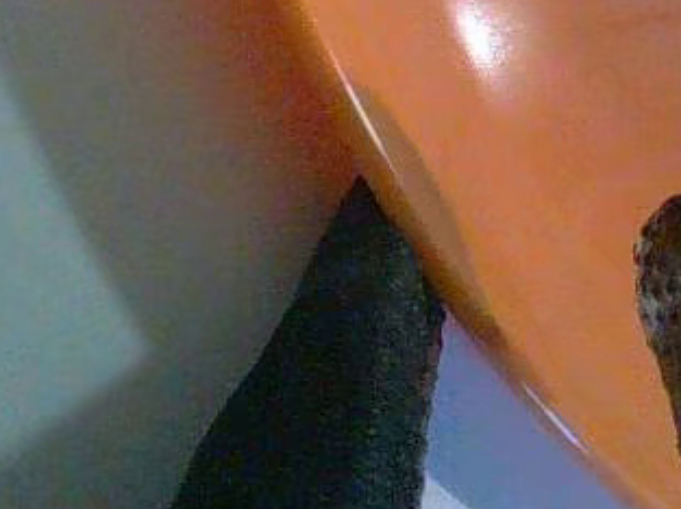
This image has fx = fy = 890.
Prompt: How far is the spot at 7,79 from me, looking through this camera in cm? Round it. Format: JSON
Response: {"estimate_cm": 9}

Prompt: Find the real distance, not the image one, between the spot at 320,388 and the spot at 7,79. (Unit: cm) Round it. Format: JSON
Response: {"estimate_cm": 4}

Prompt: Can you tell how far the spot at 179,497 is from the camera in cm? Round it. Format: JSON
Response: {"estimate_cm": 6}

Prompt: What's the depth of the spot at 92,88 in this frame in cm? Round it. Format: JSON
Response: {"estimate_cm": 9}

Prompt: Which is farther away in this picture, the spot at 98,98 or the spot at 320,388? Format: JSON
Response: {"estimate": "spot at 98,98"}

